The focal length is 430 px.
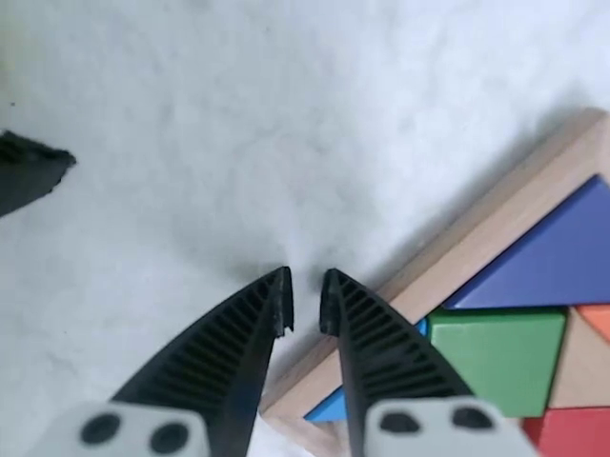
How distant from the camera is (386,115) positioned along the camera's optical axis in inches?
4.27

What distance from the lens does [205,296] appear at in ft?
0.415

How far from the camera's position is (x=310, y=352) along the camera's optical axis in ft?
0.429

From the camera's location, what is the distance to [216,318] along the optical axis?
0.099 metres

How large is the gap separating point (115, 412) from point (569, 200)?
0.105 m

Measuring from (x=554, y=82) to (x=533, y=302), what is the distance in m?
0.056

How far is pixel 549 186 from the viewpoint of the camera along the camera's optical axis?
0.336ft

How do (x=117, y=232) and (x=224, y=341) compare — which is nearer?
(x=224, y=341)

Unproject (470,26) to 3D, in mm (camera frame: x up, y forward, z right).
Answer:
(48, 101, 37)

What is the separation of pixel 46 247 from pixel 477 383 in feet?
0.414

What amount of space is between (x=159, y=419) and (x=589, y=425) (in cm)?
12.7

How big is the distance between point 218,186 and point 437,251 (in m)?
0.060

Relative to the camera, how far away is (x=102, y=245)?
0.393 feet

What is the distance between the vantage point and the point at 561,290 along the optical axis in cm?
11.0

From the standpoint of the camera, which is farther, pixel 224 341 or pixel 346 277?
pixel 346 277

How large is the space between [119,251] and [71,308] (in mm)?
25

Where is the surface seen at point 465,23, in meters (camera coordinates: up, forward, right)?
(0.048, 0.101, 0.035)

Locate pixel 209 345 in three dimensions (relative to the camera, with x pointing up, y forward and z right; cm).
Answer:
(-2.5, 9.1, -2.2)

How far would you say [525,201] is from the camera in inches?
4.08

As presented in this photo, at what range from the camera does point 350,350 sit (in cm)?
9.1
